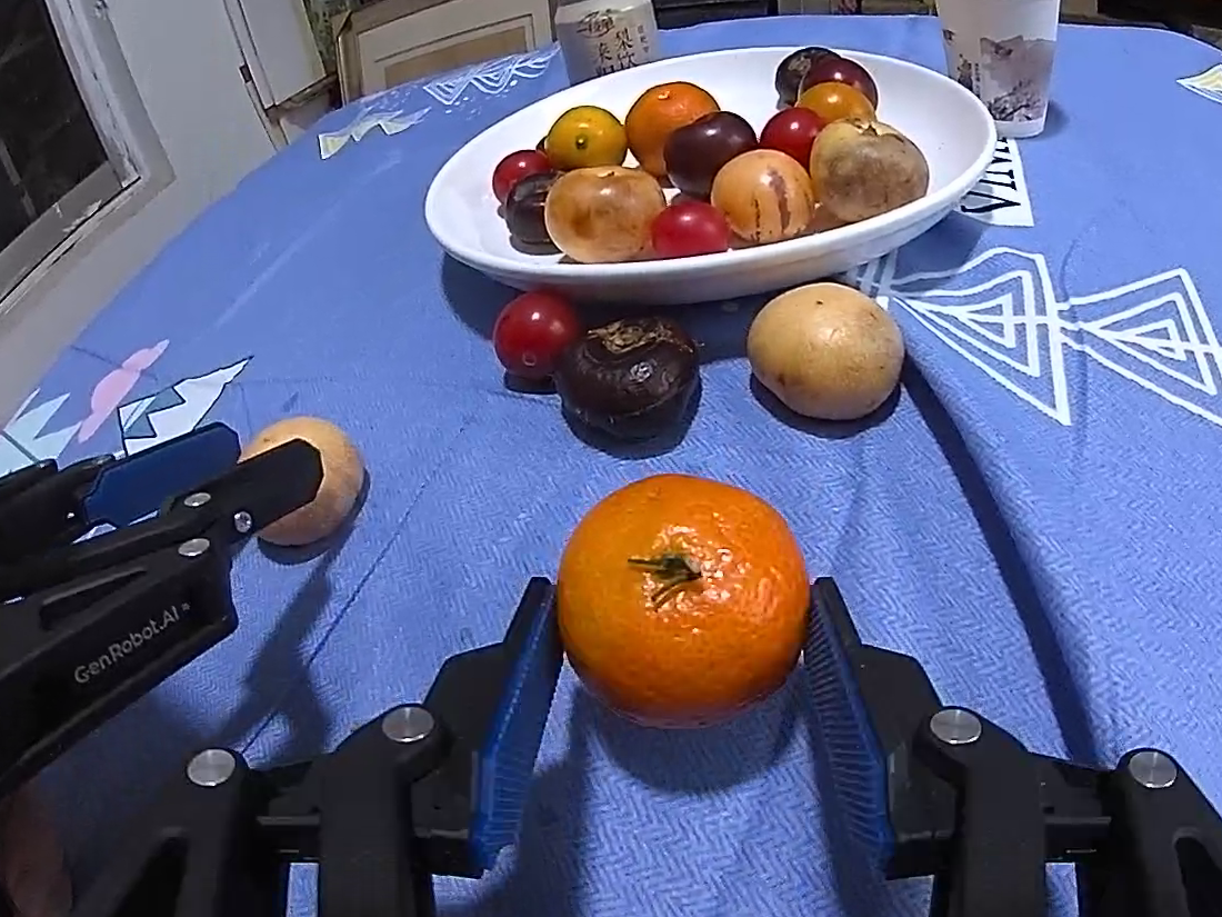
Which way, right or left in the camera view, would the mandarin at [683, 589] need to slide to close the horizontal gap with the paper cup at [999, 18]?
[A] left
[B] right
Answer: B
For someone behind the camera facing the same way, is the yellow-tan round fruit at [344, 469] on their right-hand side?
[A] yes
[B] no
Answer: B
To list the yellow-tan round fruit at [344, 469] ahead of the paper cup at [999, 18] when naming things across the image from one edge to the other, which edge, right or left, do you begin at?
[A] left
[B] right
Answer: A
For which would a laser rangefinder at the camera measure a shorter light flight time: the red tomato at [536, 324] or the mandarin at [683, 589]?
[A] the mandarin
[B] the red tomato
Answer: A
